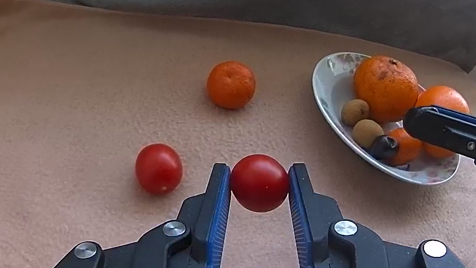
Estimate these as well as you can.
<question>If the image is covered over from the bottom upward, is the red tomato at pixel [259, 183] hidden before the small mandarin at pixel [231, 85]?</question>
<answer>yes</answer>
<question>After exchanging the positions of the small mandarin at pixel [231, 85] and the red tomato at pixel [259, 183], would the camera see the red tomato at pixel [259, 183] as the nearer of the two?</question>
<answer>no</answer>
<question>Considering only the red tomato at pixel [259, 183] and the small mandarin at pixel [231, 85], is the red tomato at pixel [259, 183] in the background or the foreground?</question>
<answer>the foreground</answer>
